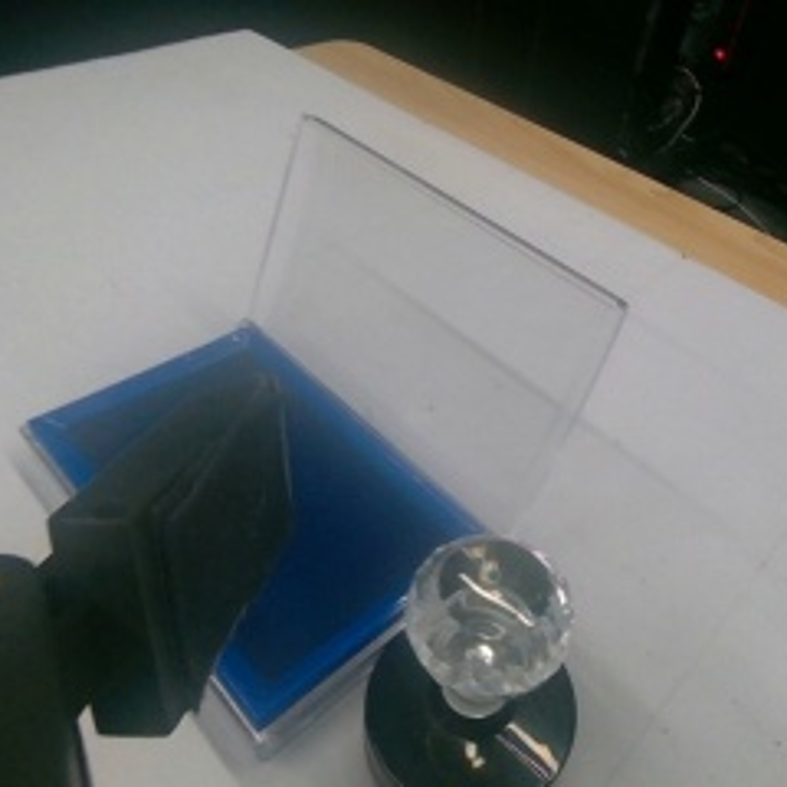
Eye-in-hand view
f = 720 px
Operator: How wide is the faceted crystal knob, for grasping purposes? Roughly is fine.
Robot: That'd be about 32 mm.
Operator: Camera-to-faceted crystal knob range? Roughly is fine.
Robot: Roughly 139 mm.
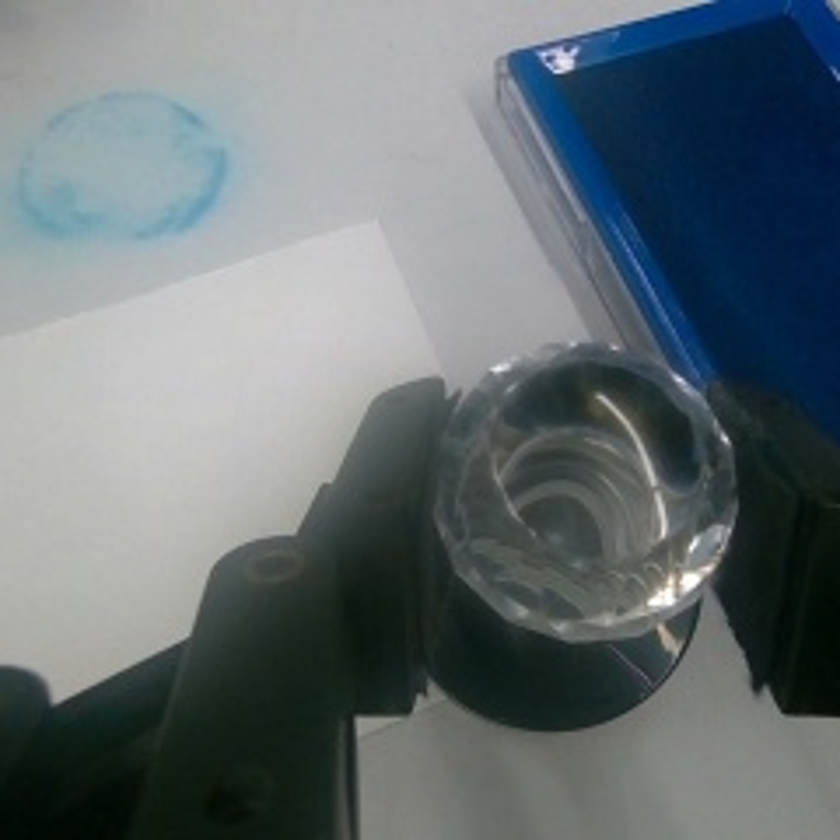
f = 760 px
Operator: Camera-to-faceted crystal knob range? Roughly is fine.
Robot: Roughly 88 mm.
